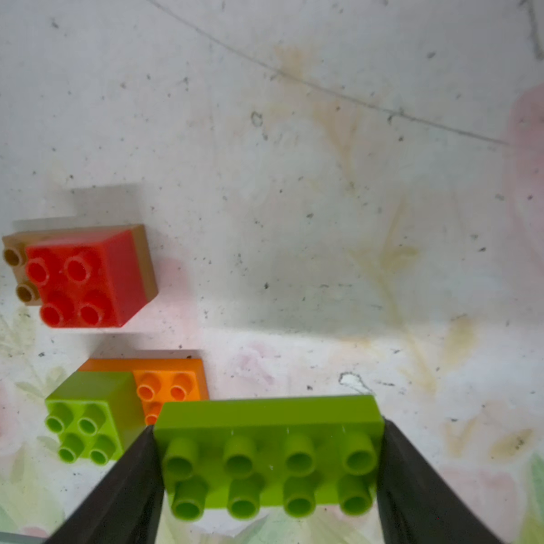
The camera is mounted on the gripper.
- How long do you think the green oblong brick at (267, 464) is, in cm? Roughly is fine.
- 6 centimeters
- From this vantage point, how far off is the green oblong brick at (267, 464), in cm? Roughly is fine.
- 9 centimeters
